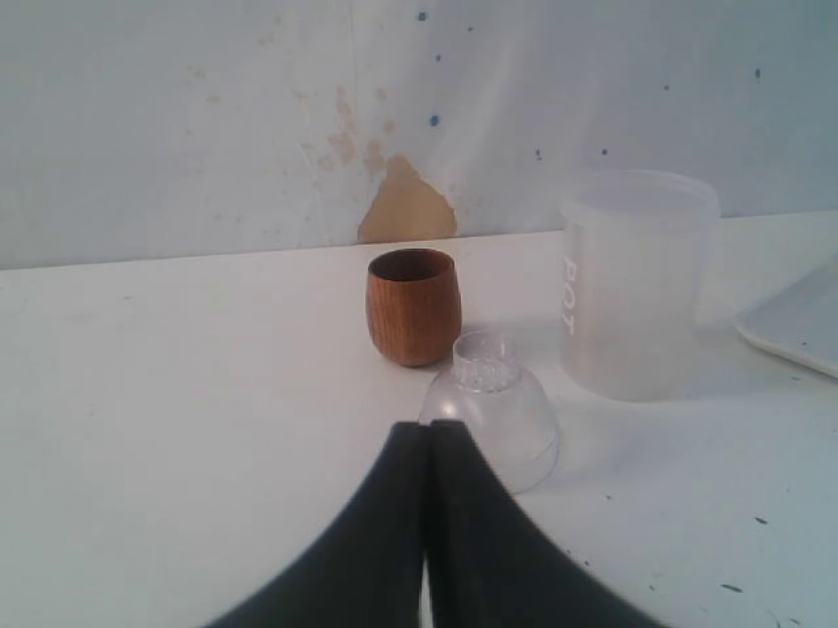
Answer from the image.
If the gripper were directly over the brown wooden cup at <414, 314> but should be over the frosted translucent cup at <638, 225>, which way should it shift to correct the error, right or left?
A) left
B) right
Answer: B
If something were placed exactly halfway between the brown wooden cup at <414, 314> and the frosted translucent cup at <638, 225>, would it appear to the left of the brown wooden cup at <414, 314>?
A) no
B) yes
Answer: A
